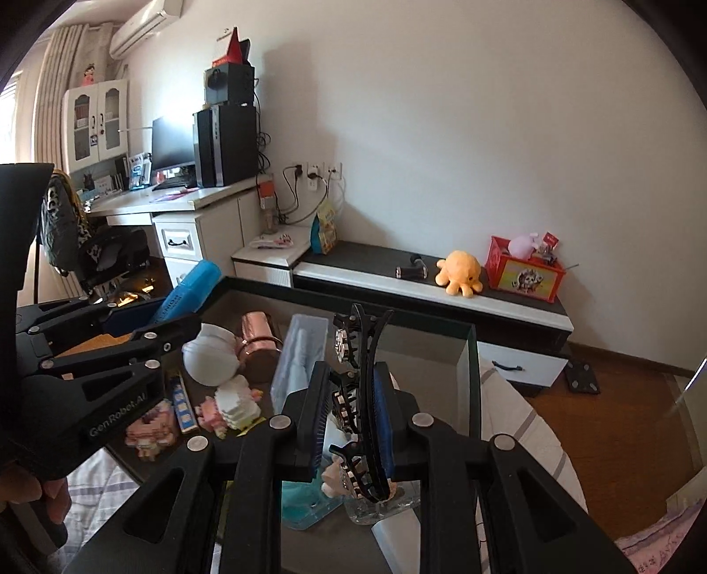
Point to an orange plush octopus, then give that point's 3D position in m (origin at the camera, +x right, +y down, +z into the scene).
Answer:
(459,272), at (0.406, -0.111, 0.934)

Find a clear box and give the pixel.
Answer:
(300,361)

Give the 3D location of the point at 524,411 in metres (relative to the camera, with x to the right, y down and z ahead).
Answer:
(0.172, 0.107, 0.211)

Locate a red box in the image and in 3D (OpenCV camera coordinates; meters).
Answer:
(525,269), at (0.706, -0.132, 0.916)

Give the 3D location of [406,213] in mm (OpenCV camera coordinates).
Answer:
(260, -399, 1155)

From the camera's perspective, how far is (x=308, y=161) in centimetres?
114.8

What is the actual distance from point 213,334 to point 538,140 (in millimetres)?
1298

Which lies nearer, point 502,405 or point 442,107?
point 502,405

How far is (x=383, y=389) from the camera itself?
3.67 inches

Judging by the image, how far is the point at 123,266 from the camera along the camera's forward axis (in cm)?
122.4

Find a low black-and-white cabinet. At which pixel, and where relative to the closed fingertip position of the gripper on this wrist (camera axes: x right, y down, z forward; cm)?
[442, 293], offset (33.9, -7.0, 82.3)

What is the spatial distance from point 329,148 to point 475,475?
1.28 m

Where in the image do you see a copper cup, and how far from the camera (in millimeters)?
(256,345), 221 millimeters

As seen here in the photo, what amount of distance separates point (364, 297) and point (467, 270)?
1.306ft

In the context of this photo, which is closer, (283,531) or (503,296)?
(283,531)

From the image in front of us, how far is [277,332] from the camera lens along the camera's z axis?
29.0 cm

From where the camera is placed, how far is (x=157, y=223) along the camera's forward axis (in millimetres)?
910

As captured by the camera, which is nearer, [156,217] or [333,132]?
[156,217]

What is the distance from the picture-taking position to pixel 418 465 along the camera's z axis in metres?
0.06

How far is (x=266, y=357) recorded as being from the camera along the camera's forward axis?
0.22m

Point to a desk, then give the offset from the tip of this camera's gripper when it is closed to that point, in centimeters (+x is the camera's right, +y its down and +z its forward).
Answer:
(176, 203), offset (-66.5, -41.8, 71.8)

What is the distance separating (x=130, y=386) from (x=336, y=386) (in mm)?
89

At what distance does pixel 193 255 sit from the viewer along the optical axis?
0.95 m
